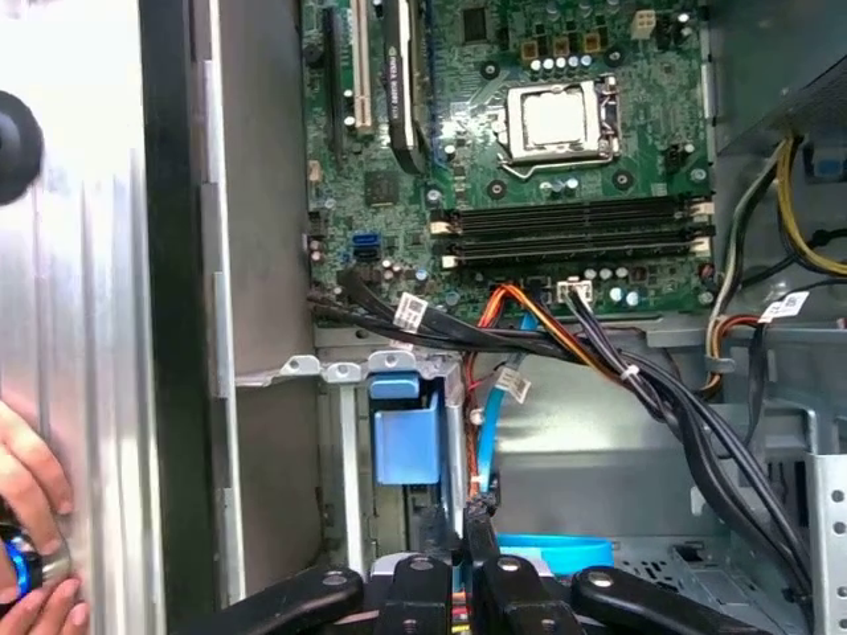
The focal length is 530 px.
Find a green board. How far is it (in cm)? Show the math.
Location: (360, 192)
Opposite edges: (310, 164), (705, 152)
Size in pixels = sqrt((705 - 310)**2 + (164 - 152)**2) = 395 px
Physical size ~ 24.0 cm
Depth = focal length * physical size / size in pixels = 530 * 24.0 / 395 = 32.2 cm
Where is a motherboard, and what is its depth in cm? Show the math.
Location: (519, 142)
Opposite edges: (307, 161), (709, 152)
Size in pixels = sqrt((709 - 307)**2 + (161 - 152)**2) = 402 px
Physical size ~ 24.5 cm
Depth = focal length * physical size / size in pixels = 530 * 24.5 / 402 = 32.3 cm
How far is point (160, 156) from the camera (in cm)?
18.0
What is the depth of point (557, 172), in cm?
31.7
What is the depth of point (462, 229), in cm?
31.4
